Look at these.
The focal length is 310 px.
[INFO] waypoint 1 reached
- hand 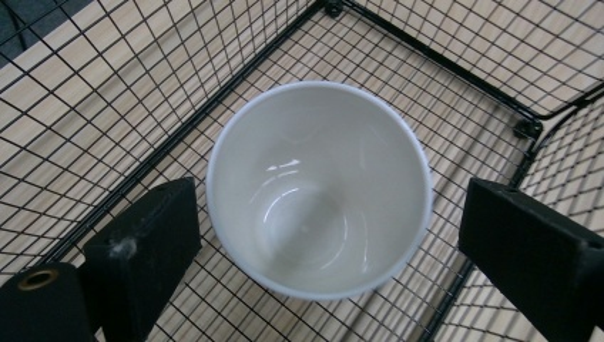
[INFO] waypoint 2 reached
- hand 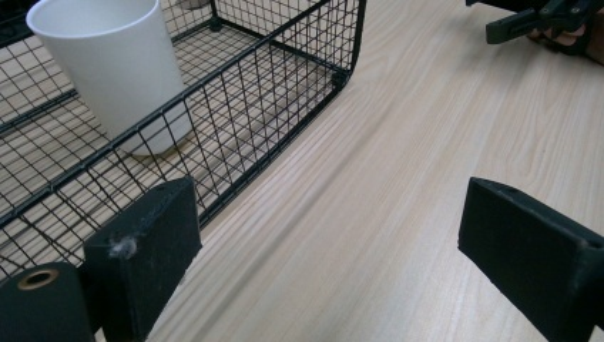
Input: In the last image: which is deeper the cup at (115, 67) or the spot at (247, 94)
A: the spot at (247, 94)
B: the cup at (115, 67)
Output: A
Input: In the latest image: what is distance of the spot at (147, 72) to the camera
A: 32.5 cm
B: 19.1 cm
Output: B
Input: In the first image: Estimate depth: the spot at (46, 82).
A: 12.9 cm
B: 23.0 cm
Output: B
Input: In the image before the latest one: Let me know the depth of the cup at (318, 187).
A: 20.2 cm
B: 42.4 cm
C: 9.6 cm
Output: A
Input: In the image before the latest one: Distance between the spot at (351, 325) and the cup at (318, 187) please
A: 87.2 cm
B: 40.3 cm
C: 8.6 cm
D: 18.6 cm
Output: C
